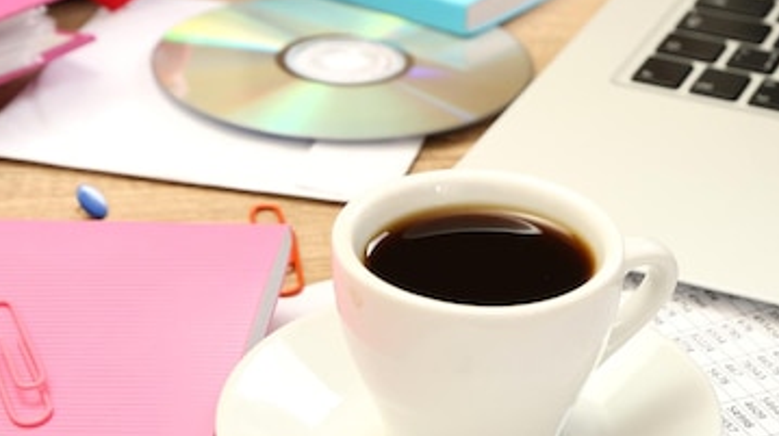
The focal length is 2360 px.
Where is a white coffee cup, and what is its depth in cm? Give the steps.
Position in the image: (484, 352)
Edges: (376, 404), (649, 239)
Size in pixels = √((649 - 376)² + (404 - 239)²) = 319 px
Physical size ≈ 7.5 cm
Depth = focal length × physical size / size in pixels = 2360 × 7.5 / 319 = 55.5 cm
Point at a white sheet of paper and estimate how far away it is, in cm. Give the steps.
Position in the image: (159, 131)
Edges: (24, 87), (406, 170)
Size in pixels = √((406 - 24)² + (170 - 87)²) = 391 px
Physical size ≈ 12.2 cm
Depth = focal length × physical size / size in pixels = 2360 × 12.2 / 391 = 73.6 cm
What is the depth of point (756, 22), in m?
0.770
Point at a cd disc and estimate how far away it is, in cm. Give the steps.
Position in the image: (335, 72)
Edges: (152, 59), (526, 81)
Size in pixels = √((526 - 152)² + (81 - 59)²) = 375 px
Physical size ≈ 12.2 cm
Depth = focal length × physical size / size in pixels = 2360 × 12.2 / 375 = 76.8 cm
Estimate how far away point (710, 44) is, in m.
0.759
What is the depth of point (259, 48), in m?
0.778
